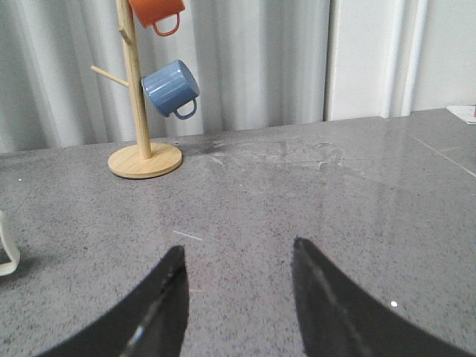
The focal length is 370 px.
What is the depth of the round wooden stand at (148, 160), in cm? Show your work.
Physical size ≈ 12.3 cm
Edge pixels: (109, 165), (181, 156)
Size in the image = √((181 - 109)² + (165 - 156)²) = 73 px
Distance = focal length · physical size / size in the image = 370 · 12.3 / 73 = 62.3 cm
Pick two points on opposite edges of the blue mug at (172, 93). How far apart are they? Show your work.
Physical size ≈ 8.3 cm
Edge pixels: (153, 104), (196, 81)
Size in the image = √((196 - 153)² + (104 - 81)²) = 49 px
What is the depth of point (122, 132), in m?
0.770
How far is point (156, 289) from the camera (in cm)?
8.4
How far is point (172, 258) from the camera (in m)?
0.101
